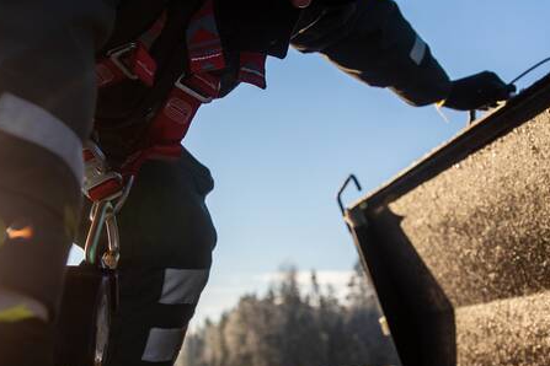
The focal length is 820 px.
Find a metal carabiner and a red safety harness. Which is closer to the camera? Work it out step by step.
Metal carabiner: pixel (106, 229), depth: about 148.6 cm
Red safety harness: pixel (117, 59), depth: about 127.8 cm
Comparison: 127.8 < 148.6
Answer: red safety harness
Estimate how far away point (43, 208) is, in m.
0.794
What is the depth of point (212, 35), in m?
1.306
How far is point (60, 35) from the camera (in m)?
0.851
